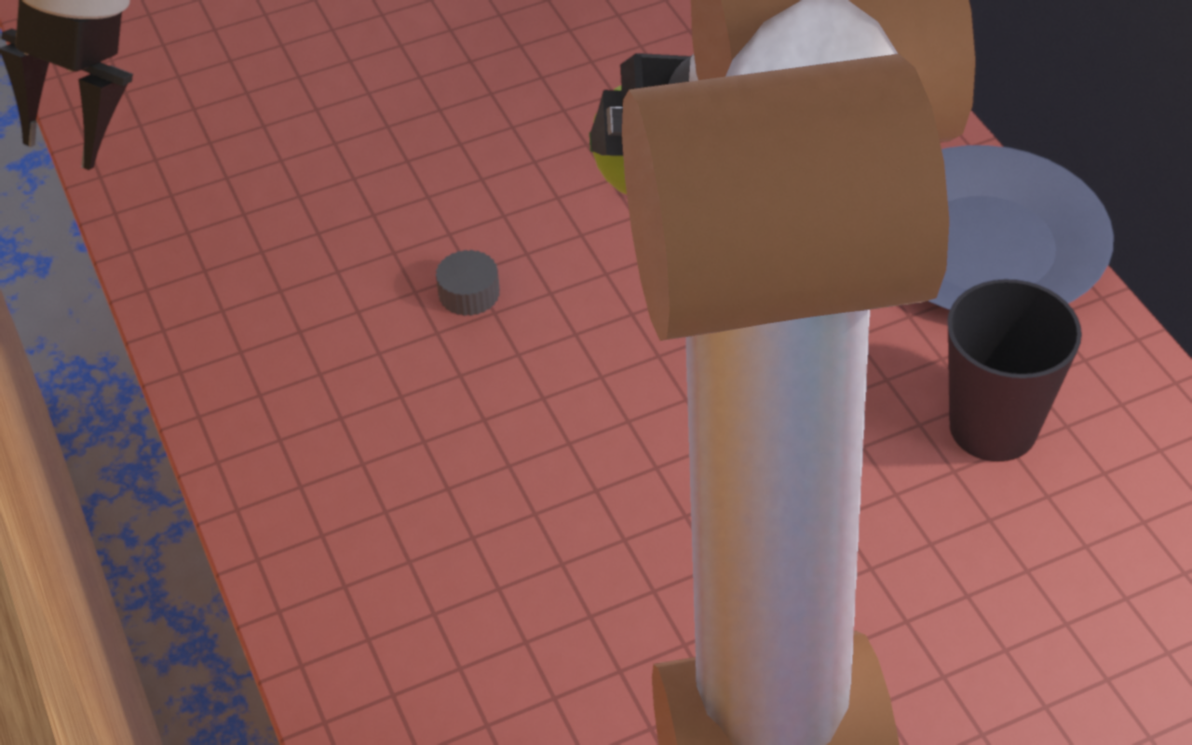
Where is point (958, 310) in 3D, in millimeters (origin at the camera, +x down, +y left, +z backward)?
(-41, -238, -1241)

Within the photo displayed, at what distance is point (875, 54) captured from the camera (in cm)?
79.6

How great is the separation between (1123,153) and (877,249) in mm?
1170

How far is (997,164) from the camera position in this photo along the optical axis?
56.96 inches

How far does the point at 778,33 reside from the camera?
2.607 feet

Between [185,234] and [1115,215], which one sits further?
[1115,215]

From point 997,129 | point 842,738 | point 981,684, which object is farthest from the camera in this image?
point 997,129

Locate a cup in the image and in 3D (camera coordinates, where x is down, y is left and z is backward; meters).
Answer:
(1008, 344), at (-0.019, -0.280, -1.282)

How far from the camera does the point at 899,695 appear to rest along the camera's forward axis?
1.165 meters

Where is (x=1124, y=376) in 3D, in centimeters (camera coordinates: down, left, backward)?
(0.3, -37.1, -132.6)

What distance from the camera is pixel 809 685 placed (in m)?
0.881

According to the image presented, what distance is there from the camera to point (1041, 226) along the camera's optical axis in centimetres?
141.8

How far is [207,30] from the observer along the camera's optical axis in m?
1.602

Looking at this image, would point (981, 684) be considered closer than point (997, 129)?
Yes

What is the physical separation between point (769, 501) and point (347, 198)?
0.740 metres

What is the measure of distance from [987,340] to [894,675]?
0.816 ft

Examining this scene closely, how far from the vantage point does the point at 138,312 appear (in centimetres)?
139.2

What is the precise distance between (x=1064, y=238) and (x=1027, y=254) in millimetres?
32
